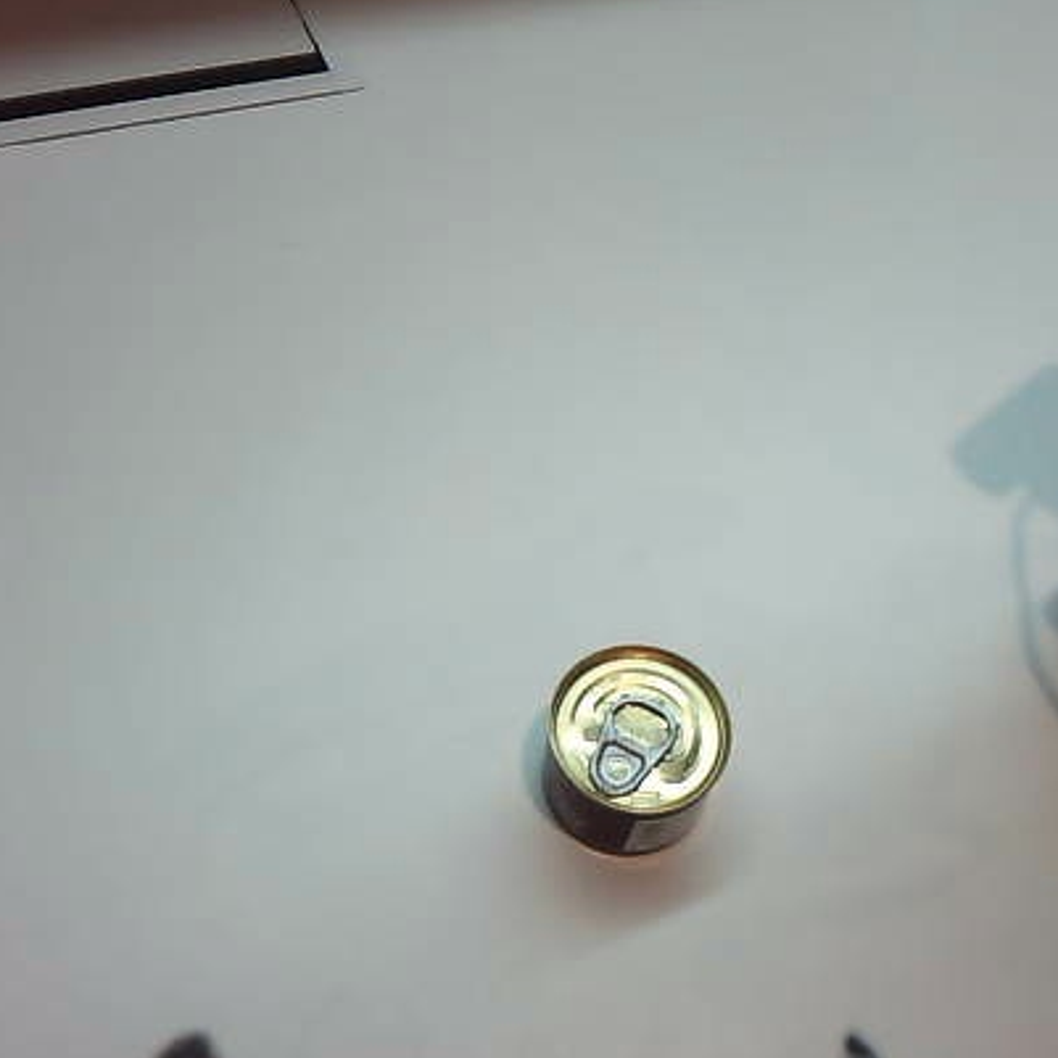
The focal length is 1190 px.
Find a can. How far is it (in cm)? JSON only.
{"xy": [637, 721], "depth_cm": 33.5}
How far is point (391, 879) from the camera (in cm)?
35.0
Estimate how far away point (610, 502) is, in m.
0.433
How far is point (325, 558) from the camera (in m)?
0.404
